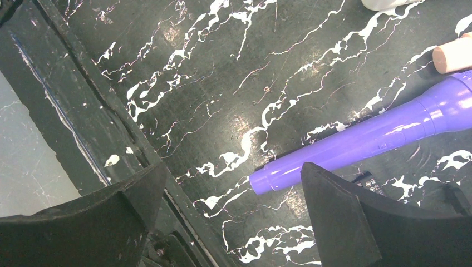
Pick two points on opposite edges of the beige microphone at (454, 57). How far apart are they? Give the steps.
Physical span ≈ 2.5 cm
Edge pixels: (451, 41), (457, 70)
Span in pixels = √((457 - 451)² + (70 - 41)²) = 30 px
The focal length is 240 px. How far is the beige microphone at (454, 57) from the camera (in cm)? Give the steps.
Distance = focal length · physical span / span in pixels = 240 · 2.5 / 30 = 20.0 cm
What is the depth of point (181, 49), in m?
0.293
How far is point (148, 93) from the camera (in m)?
0.312
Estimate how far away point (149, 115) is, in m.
0.315
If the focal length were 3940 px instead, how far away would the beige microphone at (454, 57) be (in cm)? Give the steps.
Distance = focal length · physical span / span in pixels = 3940 · 2.5 / 30 = 328.3 cm
